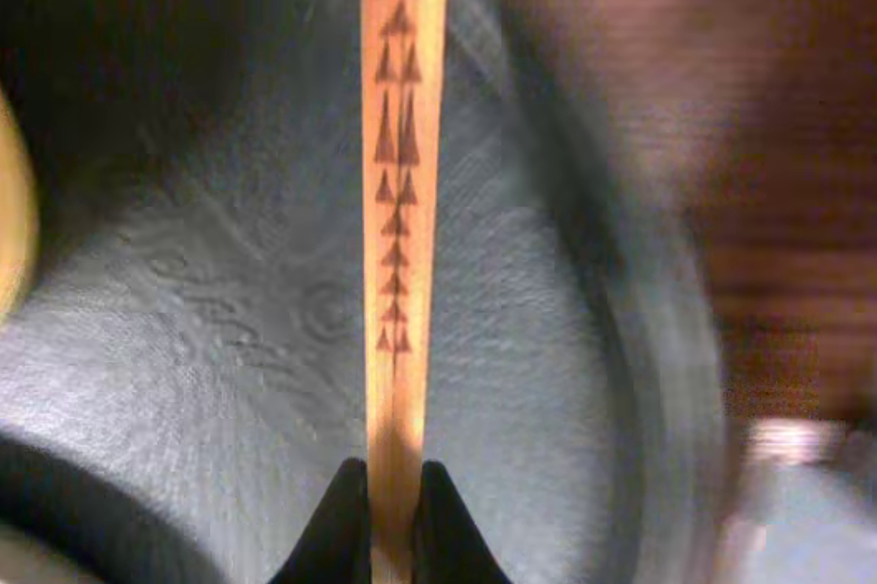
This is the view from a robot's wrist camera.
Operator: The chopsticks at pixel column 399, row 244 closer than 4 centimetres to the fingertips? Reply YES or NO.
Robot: NO
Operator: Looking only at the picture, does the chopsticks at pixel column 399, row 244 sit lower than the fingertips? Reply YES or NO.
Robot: NO
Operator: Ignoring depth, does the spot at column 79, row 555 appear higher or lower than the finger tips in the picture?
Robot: lower
